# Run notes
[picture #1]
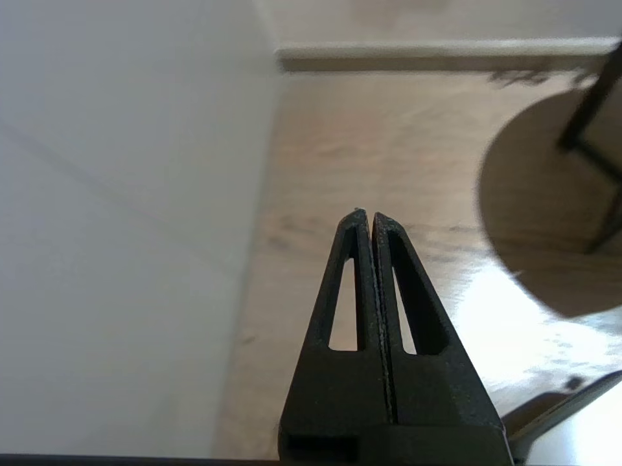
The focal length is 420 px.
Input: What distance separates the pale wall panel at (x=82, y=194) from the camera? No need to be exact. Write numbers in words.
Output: forty-five centimetres
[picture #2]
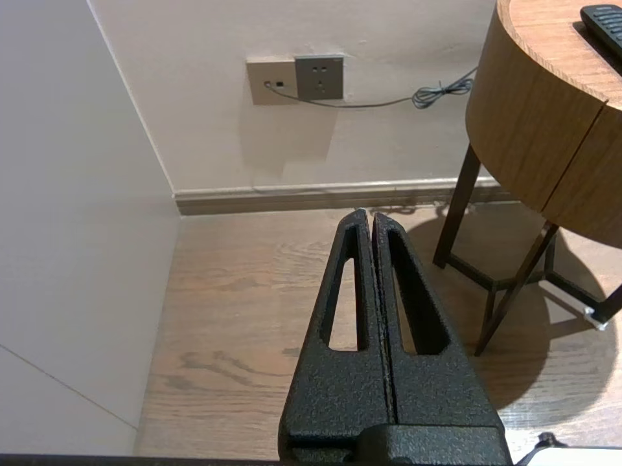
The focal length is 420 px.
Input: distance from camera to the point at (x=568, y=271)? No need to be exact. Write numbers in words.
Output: ninety-one centimetres
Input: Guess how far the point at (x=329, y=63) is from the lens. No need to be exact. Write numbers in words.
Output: seventy-five centimetres
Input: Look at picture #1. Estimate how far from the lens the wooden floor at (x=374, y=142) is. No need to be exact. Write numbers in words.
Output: ninety centimetres
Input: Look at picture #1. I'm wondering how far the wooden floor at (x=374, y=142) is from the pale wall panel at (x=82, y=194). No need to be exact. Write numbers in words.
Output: sixty-one centimetres
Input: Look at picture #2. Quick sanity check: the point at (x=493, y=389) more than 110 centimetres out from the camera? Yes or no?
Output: no
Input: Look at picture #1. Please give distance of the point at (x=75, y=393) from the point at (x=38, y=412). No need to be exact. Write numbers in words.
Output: four centimetres
